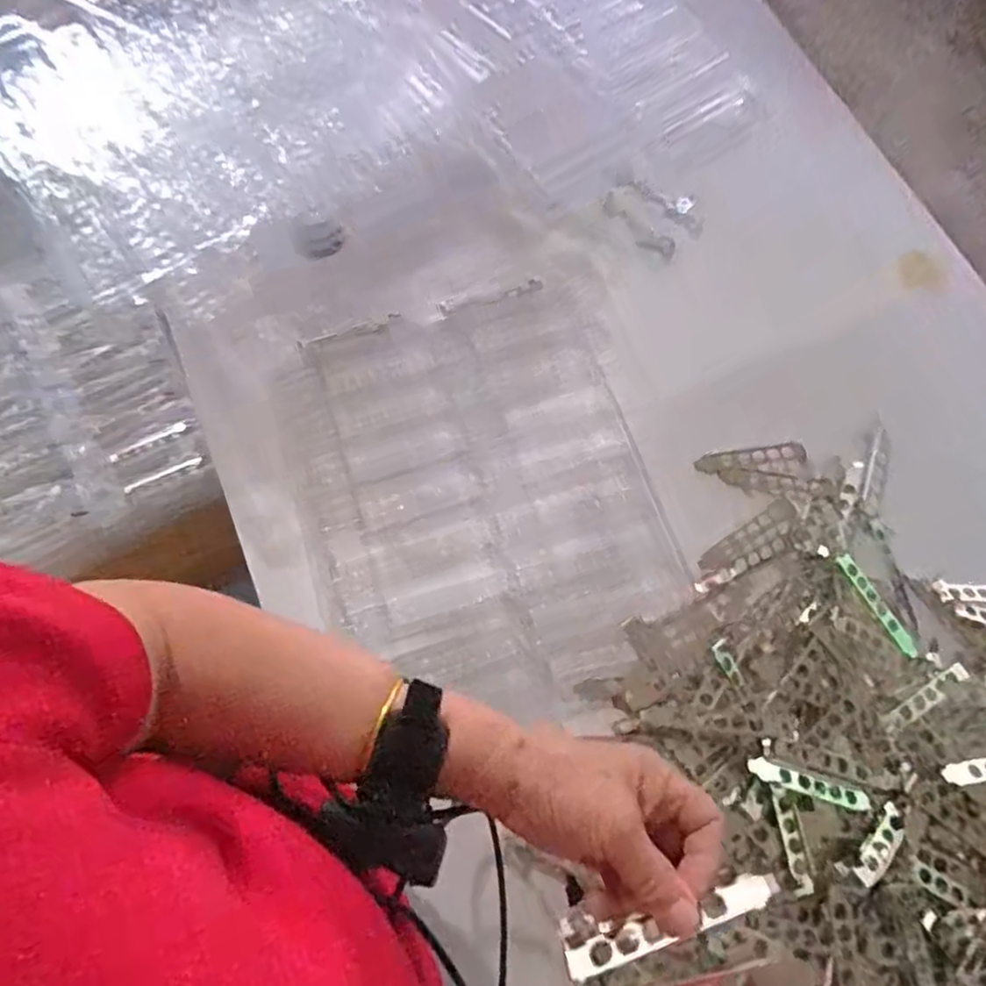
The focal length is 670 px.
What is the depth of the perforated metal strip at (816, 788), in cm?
57.6
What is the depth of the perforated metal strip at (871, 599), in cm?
65.3
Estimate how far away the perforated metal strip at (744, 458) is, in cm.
71.3
